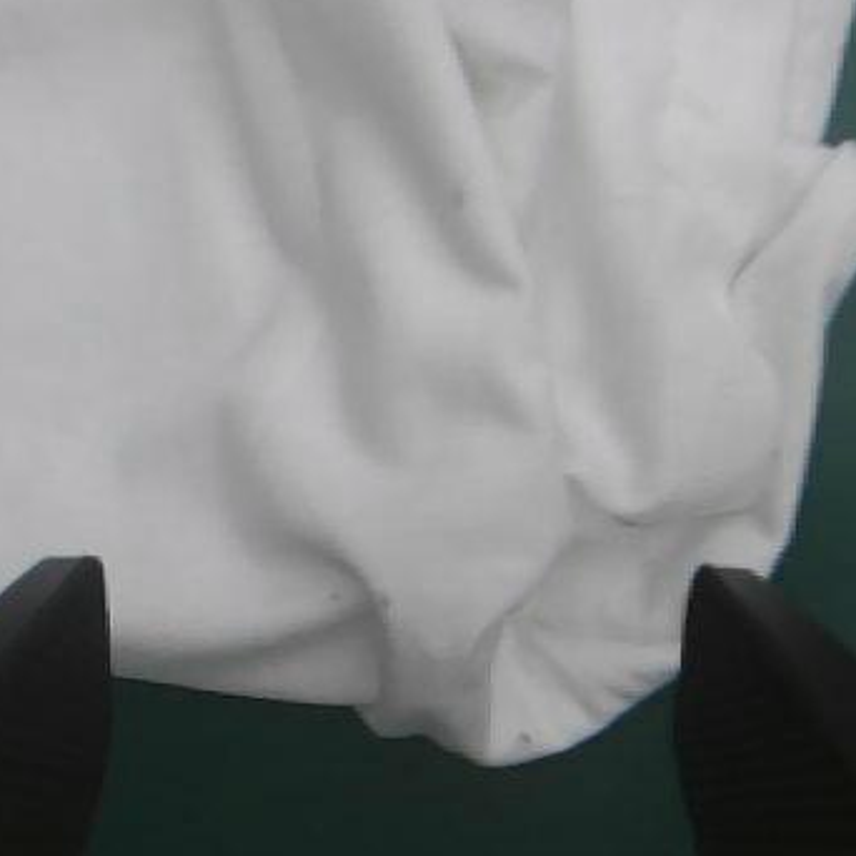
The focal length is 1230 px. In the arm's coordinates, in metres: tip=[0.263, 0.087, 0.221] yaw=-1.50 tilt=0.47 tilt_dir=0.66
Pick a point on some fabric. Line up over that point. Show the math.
Fabric: at (291, 201)
Going straight down, the gripper lands at: (568, 499)
Error right in the image ≈ -0.062 m
Error up in the image ≈ 0.063 m
Image right, in the arm's axes = (cos(yaw), sin(yaw)) = (cos(-1.50), sin(-1.50)) = (0.071, -0.997)
Image up, in the arm's axes = (-sin(yaw), cos(yaw)) = (0.997, 0.071)
Move = error right × image right + error up × image up = -0.062 × (0.071, -0.997) + 0.063 × (0.997, 0.071) = (0.058, 0.066) m
Goal = tip + move = (0.263, 0.087) + (0.058, 0.066) = (0.321, 0.153) m
Distance to move = √(0.058² + 0.066²) = 0.088 m
Lined up already (within 0.02 m)? 0.088 ≥ 0.02, so no
